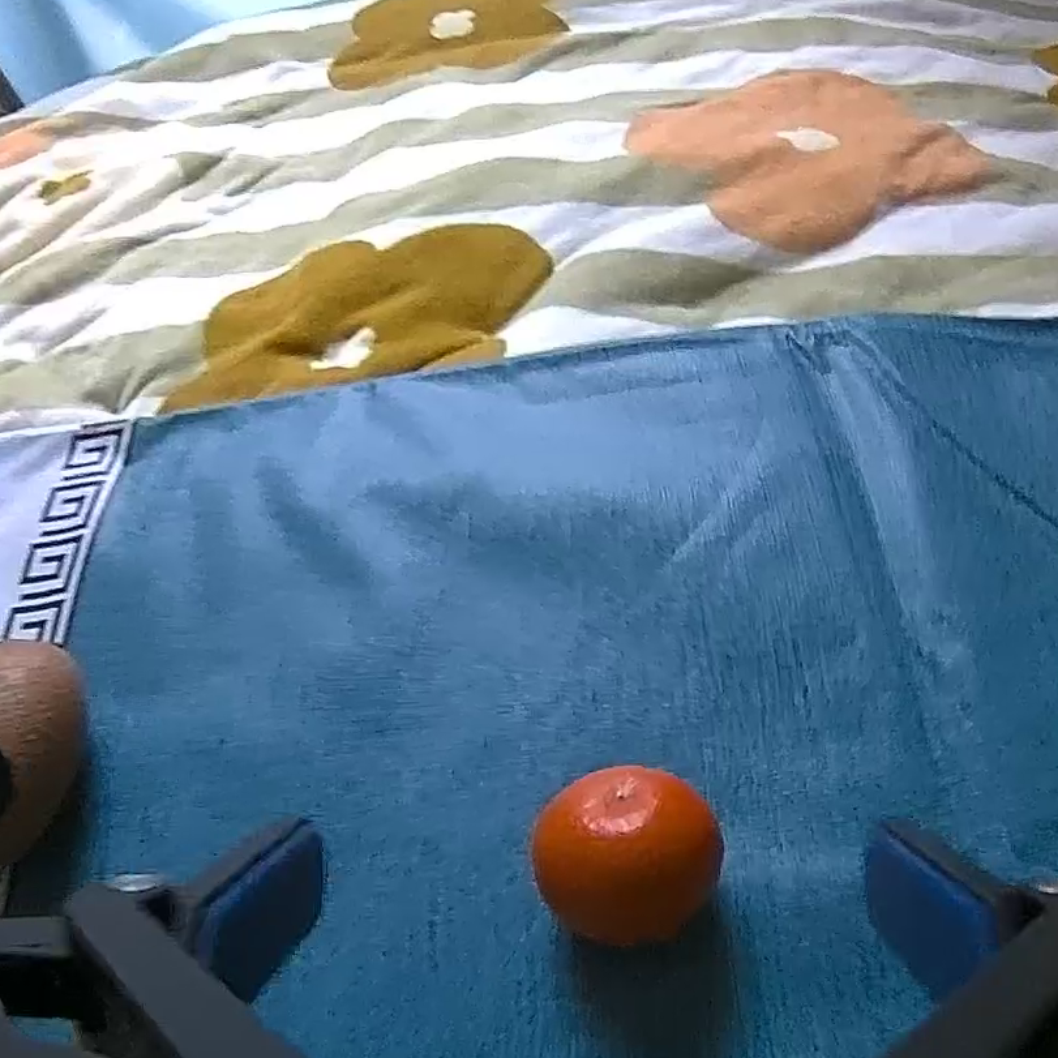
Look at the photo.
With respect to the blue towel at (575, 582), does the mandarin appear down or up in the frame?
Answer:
down
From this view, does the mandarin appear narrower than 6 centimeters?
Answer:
yes
